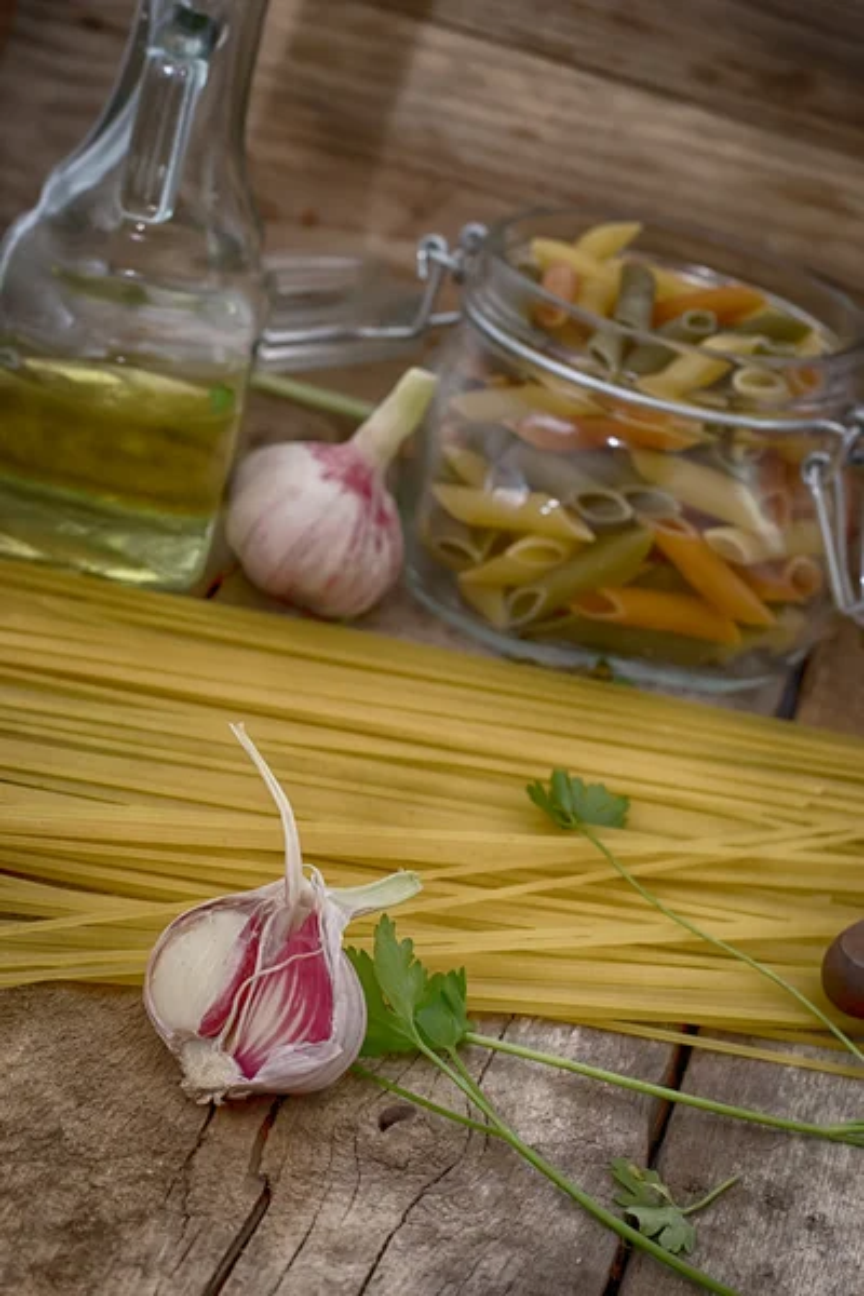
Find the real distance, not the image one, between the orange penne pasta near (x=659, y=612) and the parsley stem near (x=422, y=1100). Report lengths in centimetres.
They're about 21.9 centimetres apart.
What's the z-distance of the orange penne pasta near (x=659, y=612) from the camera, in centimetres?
Roughly 73.9 centimetres from the viewpoint.
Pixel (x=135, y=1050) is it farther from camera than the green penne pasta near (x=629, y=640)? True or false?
False.
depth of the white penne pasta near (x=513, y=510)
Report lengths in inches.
Approximately 29.0 inches.
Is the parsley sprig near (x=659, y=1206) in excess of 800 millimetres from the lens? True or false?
False.
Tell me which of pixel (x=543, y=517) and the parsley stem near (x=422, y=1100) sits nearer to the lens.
The parsley stem near (x=422, y=1100) is nearer the lens.
